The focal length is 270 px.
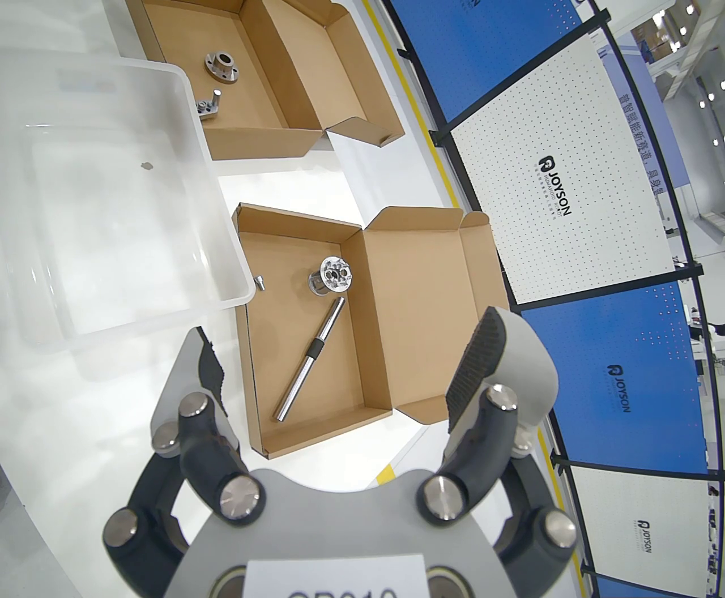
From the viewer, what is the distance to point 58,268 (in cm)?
27.6

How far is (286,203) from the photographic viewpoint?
462 mm

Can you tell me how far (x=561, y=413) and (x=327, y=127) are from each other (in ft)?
8.29

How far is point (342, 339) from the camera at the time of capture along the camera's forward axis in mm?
478

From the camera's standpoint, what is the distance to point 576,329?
1.81m

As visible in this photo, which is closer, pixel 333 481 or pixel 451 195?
pixel 333 481

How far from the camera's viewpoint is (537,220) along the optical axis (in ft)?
5.77

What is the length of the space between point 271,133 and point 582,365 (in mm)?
2331

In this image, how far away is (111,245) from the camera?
0.31 metres

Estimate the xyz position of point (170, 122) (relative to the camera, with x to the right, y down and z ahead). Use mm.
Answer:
(-249, -240, 347)

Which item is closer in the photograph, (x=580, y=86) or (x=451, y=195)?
(x=580, y=86)

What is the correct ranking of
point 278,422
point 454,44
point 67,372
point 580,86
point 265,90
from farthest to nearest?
point 454,44 > point 580,86 > point 265,90 > point 278,422 > point 67,372

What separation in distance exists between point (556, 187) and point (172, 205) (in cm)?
204.2

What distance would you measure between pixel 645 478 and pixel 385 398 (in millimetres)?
2482

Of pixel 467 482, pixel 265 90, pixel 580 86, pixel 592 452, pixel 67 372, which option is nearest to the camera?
pixel 467 482

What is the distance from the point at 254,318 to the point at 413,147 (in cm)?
179.5

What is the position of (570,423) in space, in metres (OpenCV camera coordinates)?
(1.614, 0.922, 2.007)

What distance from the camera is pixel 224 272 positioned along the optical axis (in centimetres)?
34.7

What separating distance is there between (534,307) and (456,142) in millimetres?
1319

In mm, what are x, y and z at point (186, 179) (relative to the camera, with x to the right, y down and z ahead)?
(-235, -168, 368)

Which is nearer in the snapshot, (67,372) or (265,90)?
(67,372)

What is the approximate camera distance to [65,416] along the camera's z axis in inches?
10.19

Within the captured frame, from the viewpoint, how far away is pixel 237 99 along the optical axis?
44.3 cm
